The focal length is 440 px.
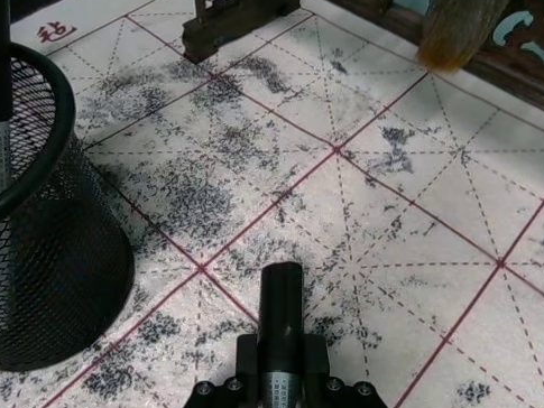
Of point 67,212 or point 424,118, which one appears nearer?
point 67,212

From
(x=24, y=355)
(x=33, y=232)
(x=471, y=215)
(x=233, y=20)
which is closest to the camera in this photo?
(x=33, y=232)

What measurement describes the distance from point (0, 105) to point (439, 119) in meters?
0.226

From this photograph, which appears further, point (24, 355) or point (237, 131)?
point (237, 131)

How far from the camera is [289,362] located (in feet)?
0.517

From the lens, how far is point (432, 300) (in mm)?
198

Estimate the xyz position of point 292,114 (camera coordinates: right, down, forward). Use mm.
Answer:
(12, -53, 264)

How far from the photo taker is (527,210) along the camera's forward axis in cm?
22.8

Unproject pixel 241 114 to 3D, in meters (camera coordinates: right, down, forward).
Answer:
(-0.018, -0.053, 0.263)

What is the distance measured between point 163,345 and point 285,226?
7.9 centimetres

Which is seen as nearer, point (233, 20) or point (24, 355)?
point (24, 355)

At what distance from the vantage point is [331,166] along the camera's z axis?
9.50 inches

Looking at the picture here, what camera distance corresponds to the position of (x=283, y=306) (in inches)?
6.50

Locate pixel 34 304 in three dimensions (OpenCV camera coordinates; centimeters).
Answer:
(-8.0, 3.4, 14.4)

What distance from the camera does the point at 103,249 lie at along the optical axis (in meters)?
0.169

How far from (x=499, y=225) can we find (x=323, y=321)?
0.104 m

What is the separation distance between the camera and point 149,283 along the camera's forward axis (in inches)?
7.84

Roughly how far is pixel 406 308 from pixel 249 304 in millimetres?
69

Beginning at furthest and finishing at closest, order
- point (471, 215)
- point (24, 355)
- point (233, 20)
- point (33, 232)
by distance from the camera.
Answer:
point (233, 20) → point (471, 215) → point (24, 355) → point (33, 232)

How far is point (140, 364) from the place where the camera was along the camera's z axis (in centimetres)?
17.8

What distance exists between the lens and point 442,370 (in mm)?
180

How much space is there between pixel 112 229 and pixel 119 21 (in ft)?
0.668

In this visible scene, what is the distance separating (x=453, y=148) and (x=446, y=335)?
0.366 ft
